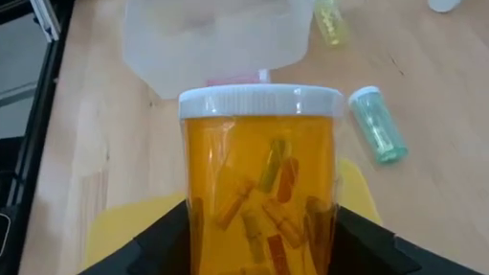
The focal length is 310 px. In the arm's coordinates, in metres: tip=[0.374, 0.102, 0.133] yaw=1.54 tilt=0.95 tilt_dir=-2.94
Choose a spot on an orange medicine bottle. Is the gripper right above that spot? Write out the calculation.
Orange medicine bottle: pixel (258, 188)
Spot straight below the gripper: (261, 213)
Offset right in the image ≈ 0.007 m
Offset up in the image ≈ -0.008 m (measured in the arm's xy plane; from this camera angle, the point appears above the landing spot)
Image right, in the arm's axes = (cos(yaw), sin(yaw)) = (cos(1.54), sin(1.54)) = (0.031, 1.000)
Image up, in the arm's axes = (-sin(yaw), cos(yaw)) = (-1.000, 0.031)
Move = offset right × image right + offset up × image up = 0.007 × (0.031, 1.000) + (-0.008) × (-1.000, 0.031) = (0.008, 0.007) m
Goal = tip + move = (0.374, 0.102) + (0.008, 0.007) = (0.382, 0.109) m
Distance to move = √(0.008² + 0.007²) = 0.011 m
Lined up (within 0.02 m)? 0.011 < 0.02, so yes
